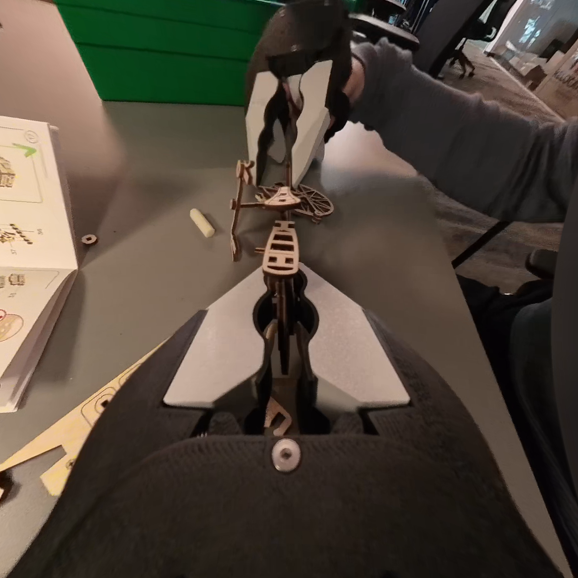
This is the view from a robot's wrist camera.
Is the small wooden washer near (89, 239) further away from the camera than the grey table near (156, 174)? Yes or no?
No
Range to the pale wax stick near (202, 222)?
20.3 centimetres
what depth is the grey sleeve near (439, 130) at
26.5 centimetres
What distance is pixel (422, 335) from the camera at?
19.6 centimetres
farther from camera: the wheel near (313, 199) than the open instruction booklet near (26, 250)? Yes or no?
Yes
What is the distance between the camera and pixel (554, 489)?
19.3 centimetres
